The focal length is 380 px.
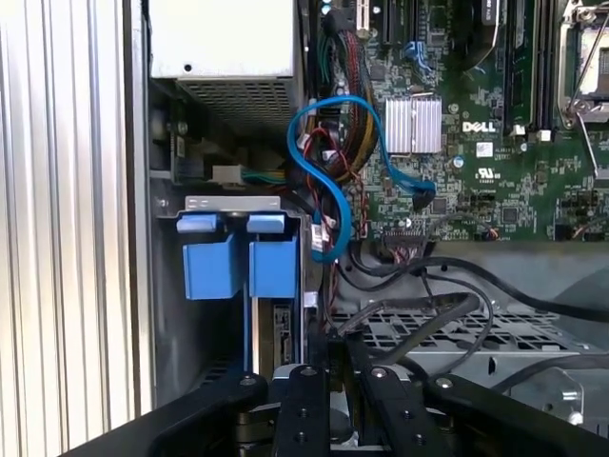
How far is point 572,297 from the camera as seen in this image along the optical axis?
258mm

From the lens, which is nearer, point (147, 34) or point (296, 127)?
point (147, 34)

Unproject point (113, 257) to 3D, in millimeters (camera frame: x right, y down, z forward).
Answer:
(-170, 21, 336)

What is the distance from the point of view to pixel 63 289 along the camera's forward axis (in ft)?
1.105

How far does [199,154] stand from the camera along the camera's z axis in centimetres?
20.3

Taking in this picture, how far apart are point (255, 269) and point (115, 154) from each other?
22.9cm

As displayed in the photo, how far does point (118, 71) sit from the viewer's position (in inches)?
12.85

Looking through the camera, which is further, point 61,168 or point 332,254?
point 61,168

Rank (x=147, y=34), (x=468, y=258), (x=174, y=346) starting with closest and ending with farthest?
1. (x=147, y=34)
2. (x=174, y=346)
3. (x=468, y=258)

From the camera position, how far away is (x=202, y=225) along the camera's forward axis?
169mm

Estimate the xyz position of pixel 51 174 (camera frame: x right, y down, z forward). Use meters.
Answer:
(-0.224, -0.052, 0.331)

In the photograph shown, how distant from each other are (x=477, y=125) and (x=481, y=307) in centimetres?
15.1

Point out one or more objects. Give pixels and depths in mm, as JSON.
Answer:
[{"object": "flat silver-grey disk", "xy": [283, 333], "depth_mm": 181}]

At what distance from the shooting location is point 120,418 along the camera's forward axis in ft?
1.120

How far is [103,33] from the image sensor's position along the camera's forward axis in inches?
12.76

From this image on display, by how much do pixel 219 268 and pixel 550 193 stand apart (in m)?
0.280

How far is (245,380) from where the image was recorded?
103 mm

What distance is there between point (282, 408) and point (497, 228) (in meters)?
0.280
